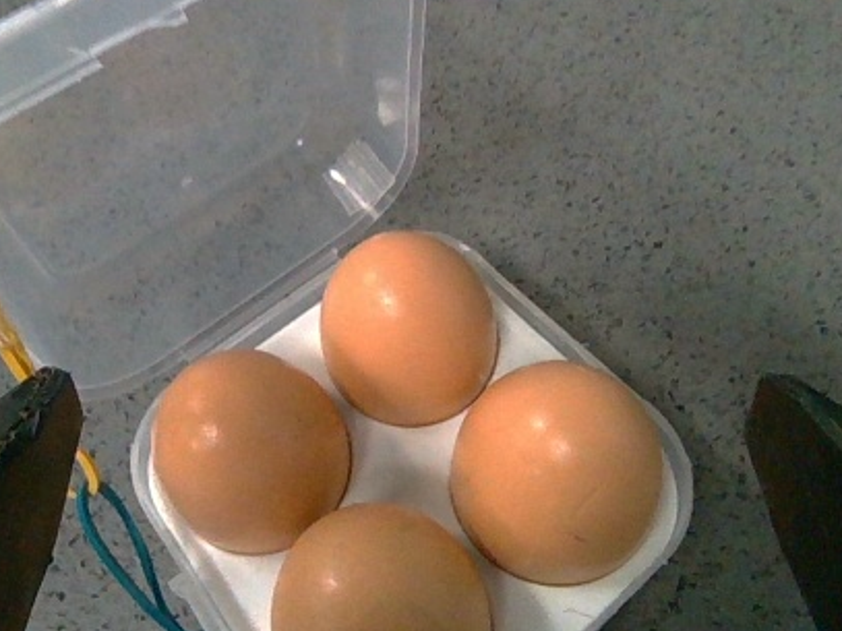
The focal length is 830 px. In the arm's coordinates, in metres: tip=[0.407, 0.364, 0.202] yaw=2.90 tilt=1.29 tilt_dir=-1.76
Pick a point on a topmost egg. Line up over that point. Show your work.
Topmost egg: pixel (406, 305)
Going straight down, the gripper lands at: (426, 571)
Error right in the image ≈ -0.001 m
Error up in the image ≈ 0.057 m
Image right, in the arm's axes = (cos(yaw), sin(yaw)) = (cos(2.90), sin(2.90)) = (-0.971, 0.239)
Image up, in the arm's axes = (-sin(yaw), cos(yaw)) = (-0.239, -0.971)
Move = error right × image right + error up × image up = -0.001 × (-0.971, 0.239) + 0.057 × (-0.239, -0.971) = (-0.013, -0.056) m
Goal = tip + move = (0.407, 0.364) + (-0.013, -0.056) = (0.394, 0.308) m
Length of the move = √((-0.013)² + (-0.056)²) = 0.057 m
Lined up to begin with (within 0.02 m)? 0.057 ≥ 0.02, so no
